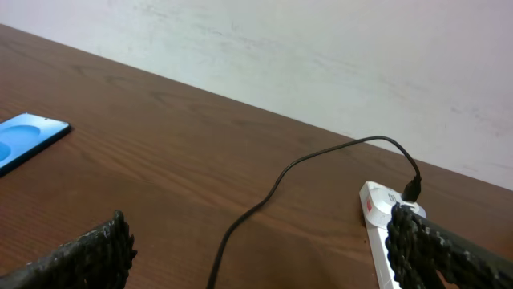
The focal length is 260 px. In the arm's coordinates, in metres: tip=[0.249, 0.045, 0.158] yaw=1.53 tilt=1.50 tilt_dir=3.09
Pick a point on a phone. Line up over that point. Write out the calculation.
Phone: pixel (30, 132)
Spot straight below the gripper: below the image
Error right in the image ≈ -0.282 m
Error up in the image ≈ 0.247 m
Image right, in the arm's axes = (cos(yaw), sin(yaw)) = (cos(1.53), sin(1.53)) = (0.041, 0.999)
Image up, in the arm's axes = (-sin(yaw), cos(yaw)) = (-0.999, 0.041)
Move = error right × image right + error up × image up = -0.282 × (0.041, 0.999) + 0.247 × (-0.999, 0.041) = (-0.258, -0.272) m
Target = tip + move = (0.249, 0.045) + (-0.258, -0.272) = (-0.009, -0.227) m
Distance to move = √((-0.258)² + (-0.272)²) = 0.375 m
Lined up before the move (within 0.02 m)? 0.375 ≥ 0.02, so no
